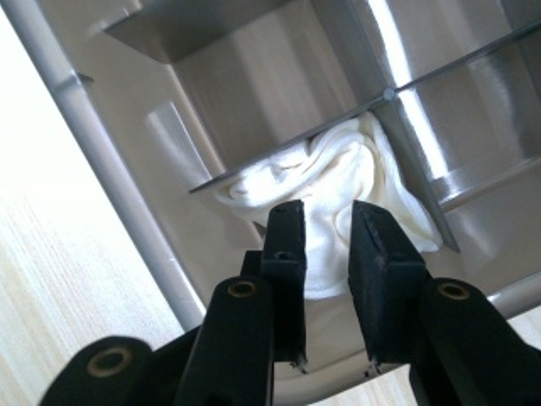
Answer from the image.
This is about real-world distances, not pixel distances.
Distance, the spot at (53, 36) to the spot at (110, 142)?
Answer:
approximately 2.9 cm
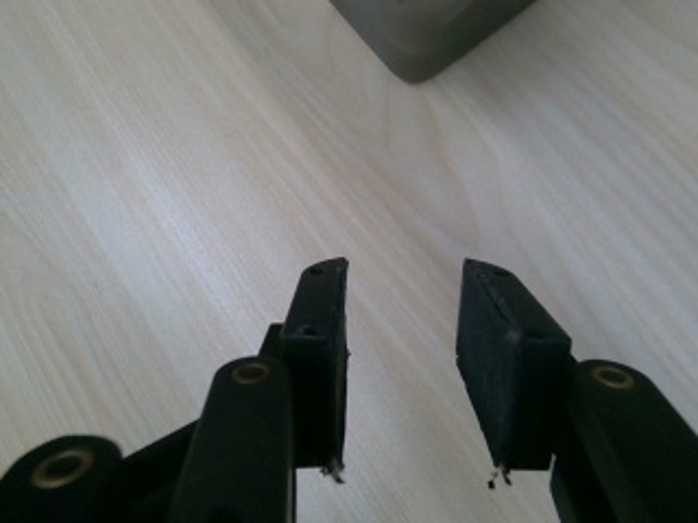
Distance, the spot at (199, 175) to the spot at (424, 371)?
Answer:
approximately 12.7 cm
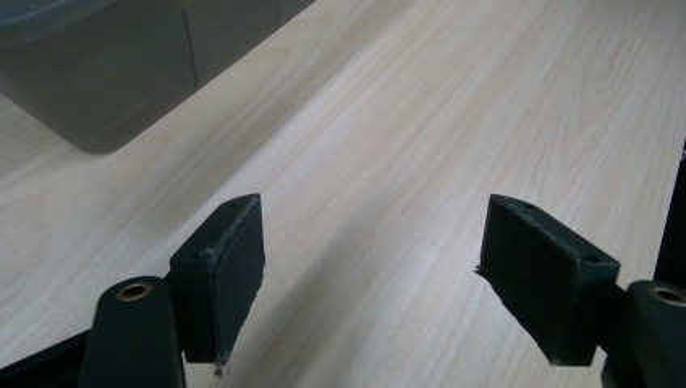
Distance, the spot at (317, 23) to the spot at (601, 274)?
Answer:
approximately 19.6 cm
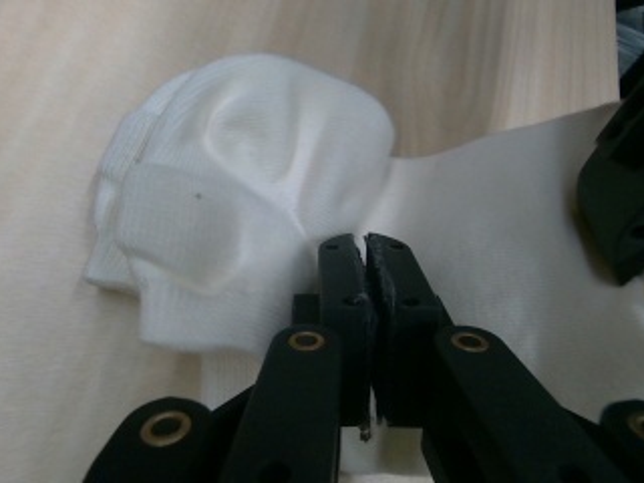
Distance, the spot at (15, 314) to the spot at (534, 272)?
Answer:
approximately 11.5 cm
